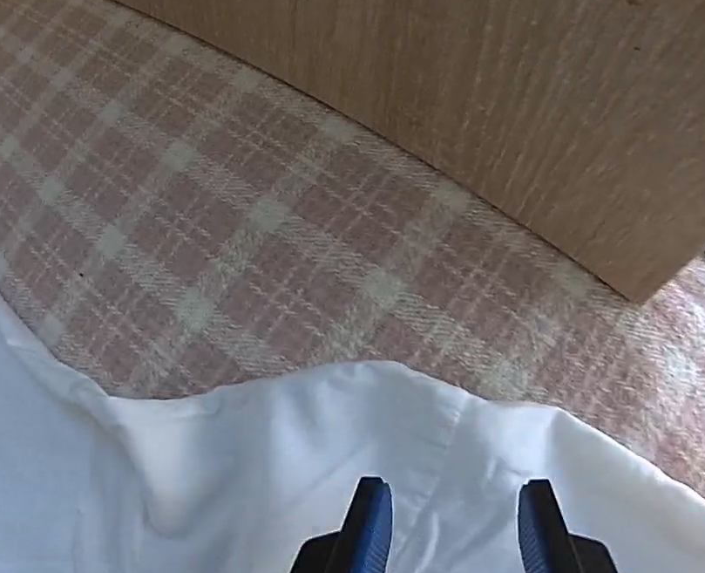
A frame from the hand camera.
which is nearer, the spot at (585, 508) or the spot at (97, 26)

the spot at (585, 508)

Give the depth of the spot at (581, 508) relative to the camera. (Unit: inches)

about 7.7 inches

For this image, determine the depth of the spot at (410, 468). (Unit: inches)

about 8.3 inches

